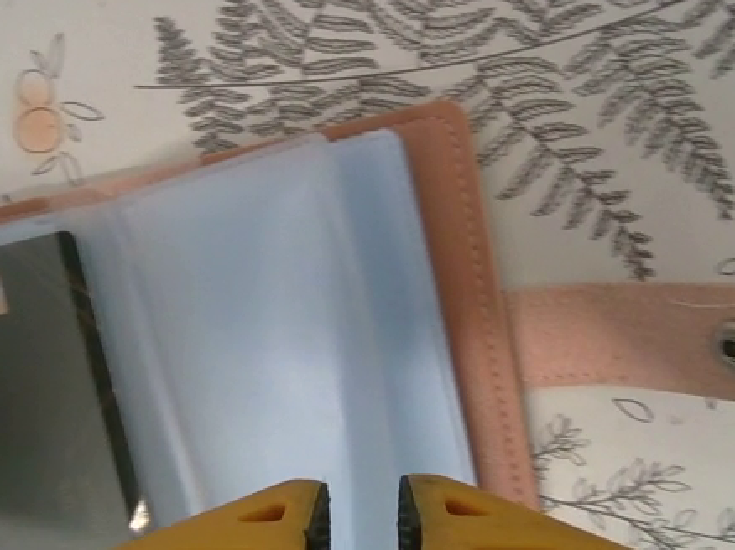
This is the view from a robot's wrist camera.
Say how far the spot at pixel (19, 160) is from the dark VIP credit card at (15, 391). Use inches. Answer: As the crow flies, the spot at pixel (19, 160) to the dark VIP credit card at (15, 391) is 2.2 inches.
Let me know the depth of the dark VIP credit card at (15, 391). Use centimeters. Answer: The depth of the dark VIP credit card at (15, 391) is 15.7 centimeters.
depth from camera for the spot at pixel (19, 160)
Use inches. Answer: In this image, the depth of the spot at pixel (19, 160) is roughly 6.3 inches.
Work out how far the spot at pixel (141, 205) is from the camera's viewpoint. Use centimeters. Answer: In this image, the depth of the spot at pixel (141, 205) is roughly 15.0 centimeters.
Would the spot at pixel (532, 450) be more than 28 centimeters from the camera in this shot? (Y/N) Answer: N
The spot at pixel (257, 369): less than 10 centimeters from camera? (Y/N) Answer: N
